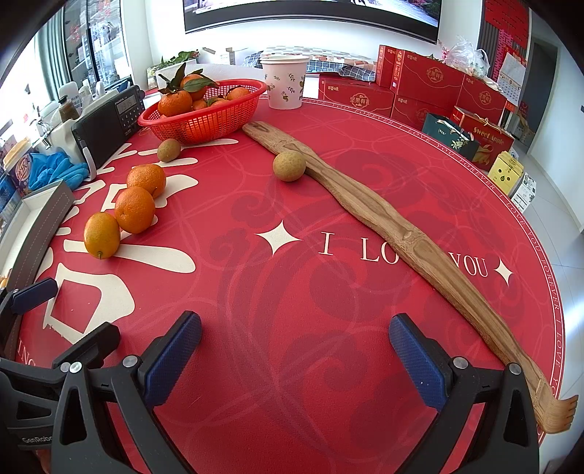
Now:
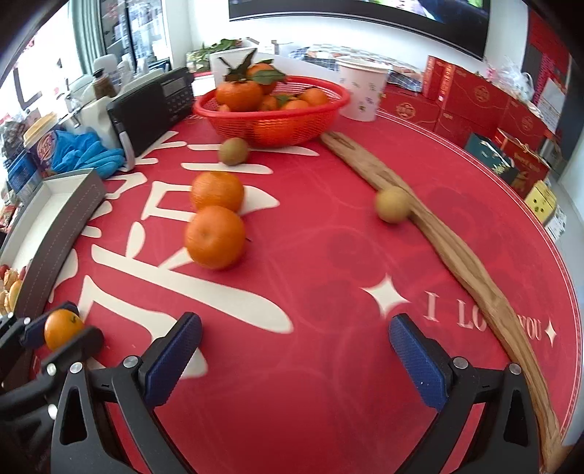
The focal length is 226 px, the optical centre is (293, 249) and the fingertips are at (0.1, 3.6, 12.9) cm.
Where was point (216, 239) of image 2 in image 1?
[130, 210]
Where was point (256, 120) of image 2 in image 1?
[183, 121]
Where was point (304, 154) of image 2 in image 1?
[227, 143]
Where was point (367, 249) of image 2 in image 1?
[266, 204]
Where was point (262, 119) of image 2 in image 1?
[188, 119]
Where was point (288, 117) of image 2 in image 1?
[208, 113]
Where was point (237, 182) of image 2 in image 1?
[161, 169]
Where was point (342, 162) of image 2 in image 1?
[257, 144]
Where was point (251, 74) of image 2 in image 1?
[183, 84]
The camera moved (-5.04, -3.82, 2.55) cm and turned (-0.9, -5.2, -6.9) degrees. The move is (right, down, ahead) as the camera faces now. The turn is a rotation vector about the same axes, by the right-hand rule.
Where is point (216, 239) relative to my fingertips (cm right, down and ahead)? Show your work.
Same point in image 1: (130, 210)
Lens distortion: too large to triangulate
Estimated depth ≈ 11.3 cm
Right of the camera = (x − centre x) × depth ÷ focal length = (216 − 293) × 11.3 ÷ 226 = -3.9 cm
Down from the camera = (y − centre y) × depth ÷ focal length = (239 − 249) × 11.3 ÷ 226 = -0.5 cm
From the fingertips = (right, down, depth) − fingertips = (-3.9, -0.5, 11.3) − (0.1, 3.6, 12.9) = (-4.0, -4.1, -1.6) cm
Between the fingers? no
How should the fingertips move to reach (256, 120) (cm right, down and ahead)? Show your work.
Same point in image 1: (183, 121)
Lens distortion: too large to triangulate
Estimated depth ≈ 16.3 cm
Right of the camera ≈ -3.1 cm
Down from the camera ≈ -10.7 cm
From the fingertips = (right, down, depth) − fingertips = (-3.1, -10.7, 16.3) − (0.1, 3.6, 12.9) = (-3.2, -14.3, 3.4) cm
Between the fingers? no
